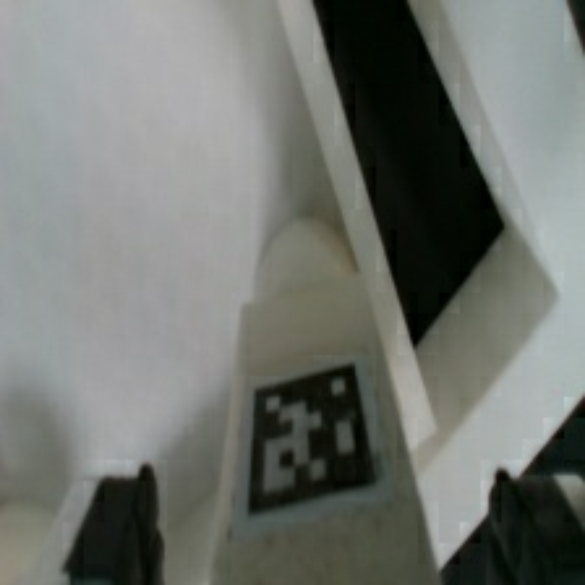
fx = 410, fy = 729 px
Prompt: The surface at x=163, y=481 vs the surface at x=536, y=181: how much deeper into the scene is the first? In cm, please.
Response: 4.9 centimeters.

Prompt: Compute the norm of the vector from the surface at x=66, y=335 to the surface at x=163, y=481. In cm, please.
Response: 4.2 centimeters.

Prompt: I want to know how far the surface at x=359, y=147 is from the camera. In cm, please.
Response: 12.0 centimeters.

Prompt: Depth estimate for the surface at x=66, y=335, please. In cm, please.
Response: 13.2 centimeters.

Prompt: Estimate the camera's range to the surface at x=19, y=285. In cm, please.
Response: 12.8 centimeters.

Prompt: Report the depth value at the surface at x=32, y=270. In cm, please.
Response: 12.7 centimeters.

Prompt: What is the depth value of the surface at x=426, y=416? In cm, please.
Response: 12.7 centimeters.

